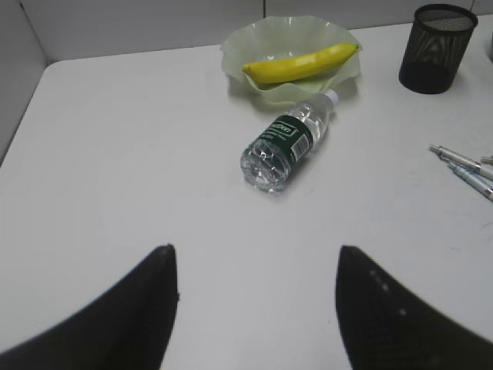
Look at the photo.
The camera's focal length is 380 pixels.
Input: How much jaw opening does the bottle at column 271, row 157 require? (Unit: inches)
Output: I'd put it at 2.2 in.
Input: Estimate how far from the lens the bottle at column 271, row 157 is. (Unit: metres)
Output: Somewhere near 0.430 m.
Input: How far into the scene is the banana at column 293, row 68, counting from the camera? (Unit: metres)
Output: 0.581 m, roughly.
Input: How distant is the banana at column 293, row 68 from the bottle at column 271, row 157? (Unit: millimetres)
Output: I'd say 211 mm.
